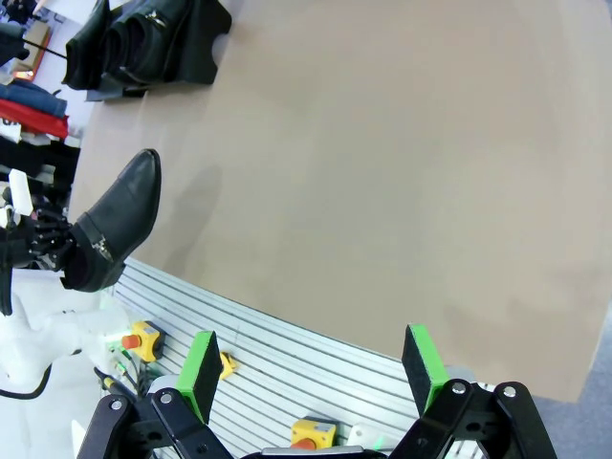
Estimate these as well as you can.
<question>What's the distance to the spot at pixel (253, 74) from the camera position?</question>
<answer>About 0.562 meters from the camera.</answer>
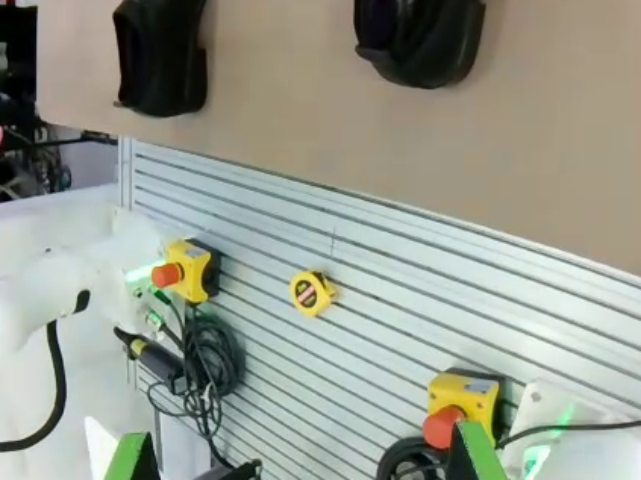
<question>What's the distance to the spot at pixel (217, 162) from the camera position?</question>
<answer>About 0.833 meters from the camera.</answer>
